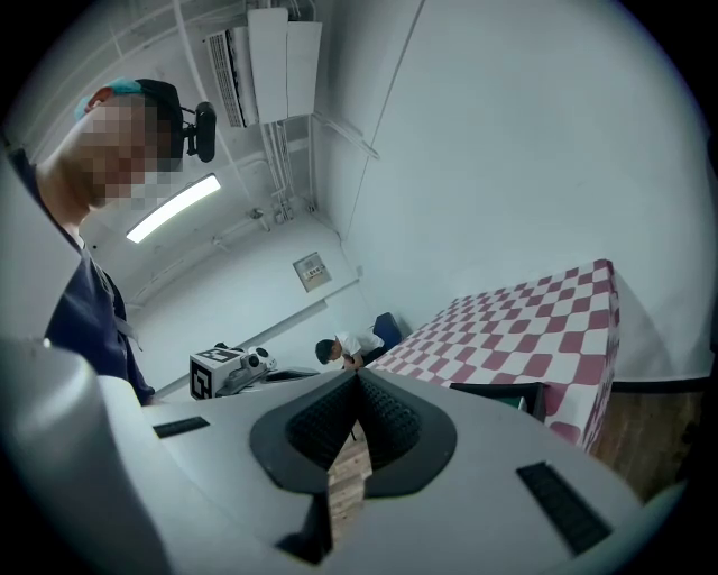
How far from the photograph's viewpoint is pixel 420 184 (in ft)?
3.230

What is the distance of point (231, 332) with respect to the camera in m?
2.281

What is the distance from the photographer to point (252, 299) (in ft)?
8.025

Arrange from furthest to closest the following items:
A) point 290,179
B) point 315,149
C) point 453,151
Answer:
1. point 290,179
2. point 315,149
3. point 453,151

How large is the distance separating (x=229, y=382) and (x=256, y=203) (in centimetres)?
282.2

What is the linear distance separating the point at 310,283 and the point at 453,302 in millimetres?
2138

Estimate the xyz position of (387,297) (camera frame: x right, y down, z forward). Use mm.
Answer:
(381, 163, 2271)

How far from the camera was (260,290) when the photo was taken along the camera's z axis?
2497 millimetres

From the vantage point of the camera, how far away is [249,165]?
1581mm

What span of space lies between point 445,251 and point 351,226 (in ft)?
4.687

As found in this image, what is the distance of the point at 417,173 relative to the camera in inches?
37.29

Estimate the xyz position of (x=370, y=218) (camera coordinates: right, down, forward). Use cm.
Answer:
(11.8, -69.9, 170.6)

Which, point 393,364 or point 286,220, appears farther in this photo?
point 286,220

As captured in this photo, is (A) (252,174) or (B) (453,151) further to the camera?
(A) (252,174)

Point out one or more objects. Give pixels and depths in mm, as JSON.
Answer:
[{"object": "container", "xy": [498, 396], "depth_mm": 248}]

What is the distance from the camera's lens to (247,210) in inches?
89.20

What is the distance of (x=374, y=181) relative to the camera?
4.449 feet

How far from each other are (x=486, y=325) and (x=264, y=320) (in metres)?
2.744
